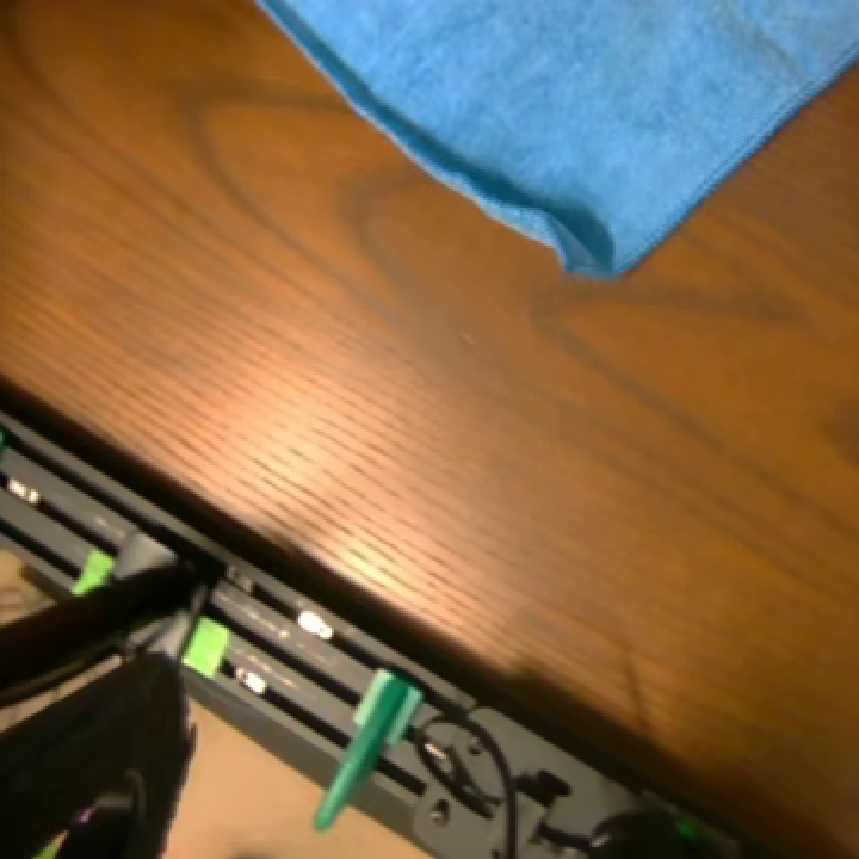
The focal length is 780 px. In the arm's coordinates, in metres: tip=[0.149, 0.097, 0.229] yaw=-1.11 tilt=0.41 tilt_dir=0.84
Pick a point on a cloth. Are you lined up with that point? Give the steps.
Cloth: pixel (583, 108)
Spot straight below the gripper: (613, 480)
Gap right in the picture ~ -0.014 m
Gap up in the picture ~ 0.158 m
Picture right, in the arm's axes = (cos(yaw), sin(yaw)) = (cos(-1.11), sin(-1.11)) = (0.445, -0.896)
Picture up, in the arm's axes = (-sin(yaw), cos(yaw)) = (0.896, 0.445)
Move = gap right * picture right + gap up * picture up = -0.014 * (0.445, -0.896) + 0.158 * (0.896, 0.445) = (0.135, 0.083) m
Target = tip + move = (0.149, 0.097) + (0.135, 0.083) = (0.284, 0.180) m
Distance to move = sqrt(0.135**2 + 0.083**2) = 0.158 m
Lined up (within 0.02 m)? 0.158 >= 0.02, so no
